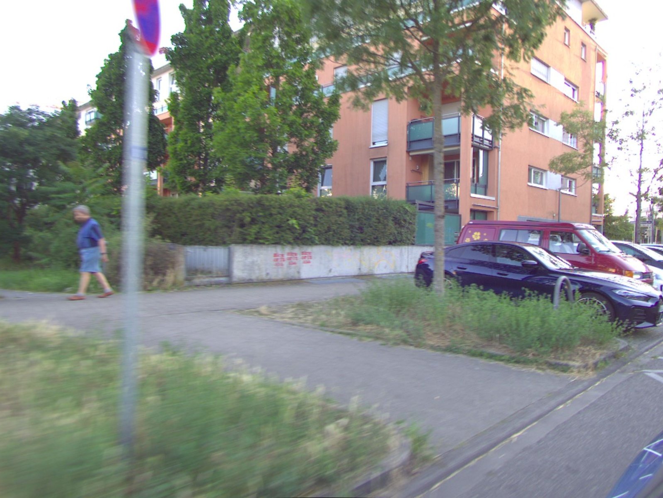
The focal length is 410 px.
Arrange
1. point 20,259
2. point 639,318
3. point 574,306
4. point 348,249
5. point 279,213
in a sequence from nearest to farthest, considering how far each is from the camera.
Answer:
point 574,306 → point 639,318 → point 279,213 → point 348,249 → point 20,259

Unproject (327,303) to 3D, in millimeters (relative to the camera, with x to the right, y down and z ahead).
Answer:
(-80, 1039, 8101)

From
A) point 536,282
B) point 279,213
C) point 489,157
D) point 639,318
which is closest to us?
point 639,318

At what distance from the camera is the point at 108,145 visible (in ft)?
80.8

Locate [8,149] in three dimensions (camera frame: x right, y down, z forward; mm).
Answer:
(-8769, -2598, 11018)

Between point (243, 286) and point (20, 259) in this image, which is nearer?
point (243, 286)

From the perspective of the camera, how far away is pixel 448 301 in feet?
20.3

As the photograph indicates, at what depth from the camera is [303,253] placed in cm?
1202

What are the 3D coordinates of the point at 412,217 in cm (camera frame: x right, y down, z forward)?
(296, -113, 1518)

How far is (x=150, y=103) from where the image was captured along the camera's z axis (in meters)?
2.34

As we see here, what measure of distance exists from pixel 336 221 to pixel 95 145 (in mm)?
19566

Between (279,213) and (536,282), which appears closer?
(536,282)

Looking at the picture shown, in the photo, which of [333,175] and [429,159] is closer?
[429,159]

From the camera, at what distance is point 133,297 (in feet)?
26.1

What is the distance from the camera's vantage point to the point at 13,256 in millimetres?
12736

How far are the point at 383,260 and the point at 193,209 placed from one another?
6491mm

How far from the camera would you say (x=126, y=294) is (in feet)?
27.6

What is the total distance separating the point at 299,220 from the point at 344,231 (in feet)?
5.90

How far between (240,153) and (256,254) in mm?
4000

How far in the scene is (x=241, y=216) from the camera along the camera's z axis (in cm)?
1094

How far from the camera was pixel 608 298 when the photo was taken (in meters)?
6.90

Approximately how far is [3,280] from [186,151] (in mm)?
9788

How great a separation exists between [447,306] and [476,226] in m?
5.80
